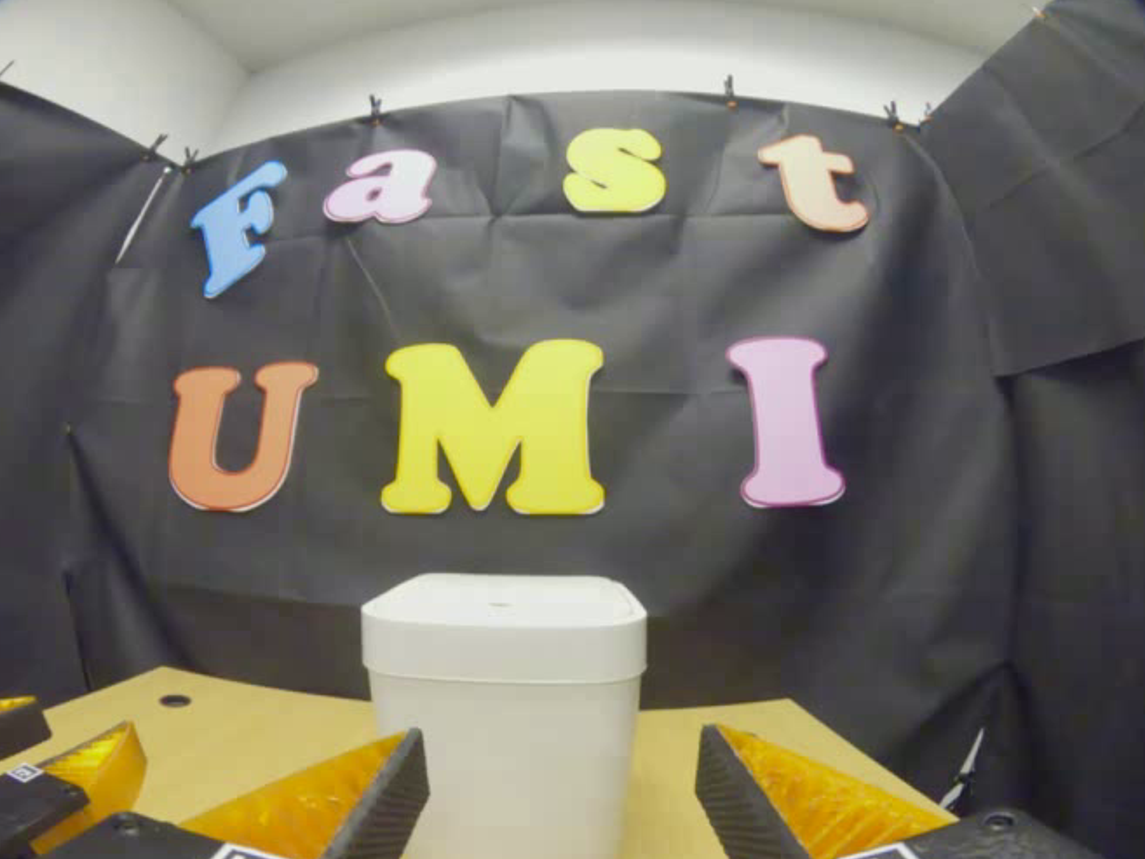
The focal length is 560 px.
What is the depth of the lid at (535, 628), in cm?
37.1
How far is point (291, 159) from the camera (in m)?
0.927
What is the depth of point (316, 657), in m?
0.839
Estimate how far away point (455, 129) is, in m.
0.920
